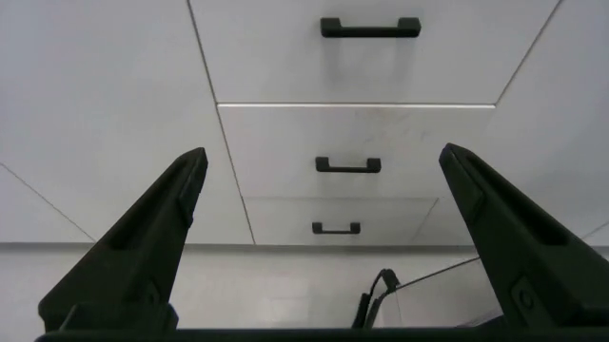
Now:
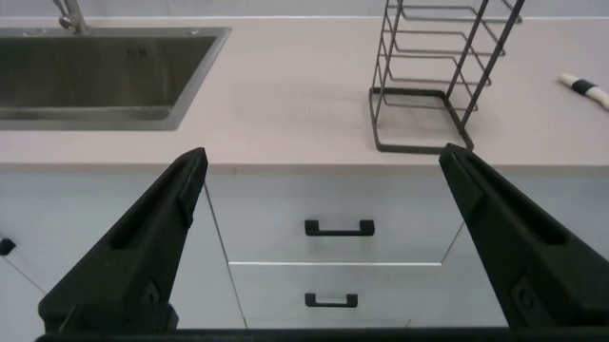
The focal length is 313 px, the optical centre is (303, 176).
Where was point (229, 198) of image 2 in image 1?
out of view
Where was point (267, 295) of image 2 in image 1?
[270, 160]
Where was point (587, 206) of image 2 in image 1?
out of view
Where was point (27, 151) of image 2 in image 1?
out of view
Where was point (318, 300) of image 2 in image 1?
[331, 167]
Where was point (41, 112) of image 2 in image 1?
out of view
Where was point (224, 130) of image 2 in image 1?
out of view
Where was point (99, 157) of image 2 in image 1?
out of view
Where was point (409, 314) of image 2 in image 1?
[438, 190]
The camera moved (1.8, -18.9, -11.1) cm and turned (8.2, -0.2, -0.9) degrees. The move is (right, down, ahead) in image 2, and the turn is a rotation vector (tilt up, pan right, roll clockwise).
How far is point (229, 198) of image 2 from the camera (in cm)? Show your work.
In image 1: out of view, so can't triangulate
Estimated depth ~ 41.6 cm
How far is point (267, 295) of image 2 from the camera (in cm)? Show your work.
In image 1: (270, 160)
Lens distortion: small
Corrected for the turn = (270, 160) rotated by (-8.2, 0.2, 0.9) degrees = (271, 204)
Shift in y = 204 - 295 = -91 px
Pixels from centre = 204 - 176 = 28 px
Depth = (focal length * move down - pixels from centre * move ahead) / shift = (313 * (-18.9) - 28 * (-11.1)) / (-91) = (-5915.7 - (-310.8)) / (-91) = -5604.9 / (-91) = 61.6 cm
